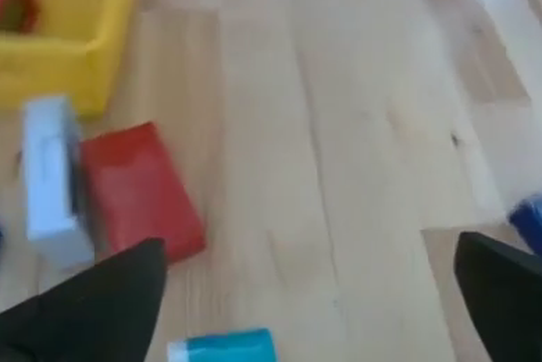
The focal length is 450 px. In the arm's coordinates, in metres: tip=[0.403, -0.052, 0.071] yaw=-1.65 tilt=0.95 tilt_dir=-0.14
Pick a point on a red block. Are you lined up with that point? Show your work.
Red block: pixel (141, 191)
Spot straight below the gripper: (285, 338)
Gap right in the image ~ -0.061 m
Gap up in the image ~ 0.051 m
Image right, in the arm's axes = (cos(yaw), sin(yaw)) = (cos(-1.65), sin(-1.65)) = (-0.079, -0.997)
Image up, in the arm's axes = (-sin(yaw), cos(yaw)) = (0.997, -0.079)
Move = gap right * image right + gap up * image up = -0.061 * (-0.079, -0.997) + 0.051 * (0.997, -0.079) = (0.056, 0.057) m
New position = tip + move = (0.403, -0.052) + (0.056, 0.057) = (0.459, 0.005) m
Length of the move = sqrt(0.056**2 + 0.057**2) = 0.080 m
Lined up (within 0.02 m)? 0.080 >= 0.02, so no
